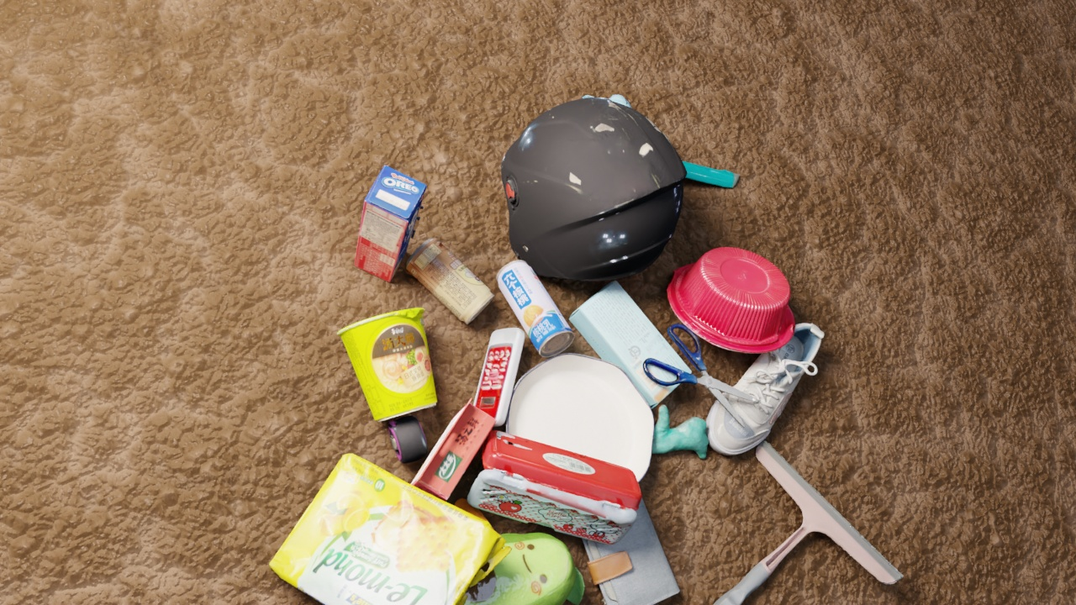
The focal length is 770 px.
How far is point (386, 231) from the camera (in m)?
0.928
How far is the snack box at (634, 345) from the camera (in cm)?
108.5
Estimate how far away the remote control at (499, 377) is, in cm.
101.7
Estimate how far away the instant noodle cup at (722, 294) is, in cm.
110.7
